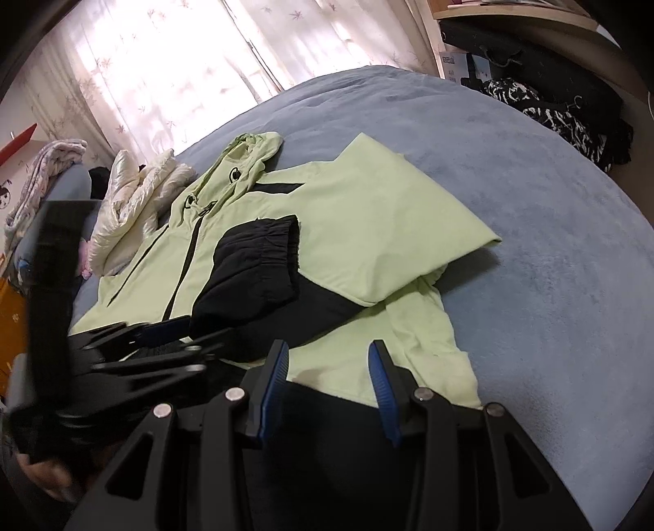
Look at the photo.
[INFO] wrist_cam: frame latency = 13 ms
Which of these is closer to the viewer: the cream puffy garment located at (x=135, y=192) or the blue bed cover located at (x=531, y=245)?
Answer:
the blue bed cover
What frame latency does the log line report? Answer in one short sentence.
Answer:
The log line reports a frame latency of 13 ms.
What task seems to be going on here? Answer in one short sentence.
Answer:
A garment seems to be getting folded on a bed.
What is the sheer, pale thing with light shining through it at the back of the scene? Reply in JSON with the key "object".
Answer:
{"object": "curtain"}
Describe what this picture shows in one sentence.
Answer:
A light green and black jacket lies partly folded on a blue-grey bed in front of a gripper, with other clothes nearby and a curtained window behind.
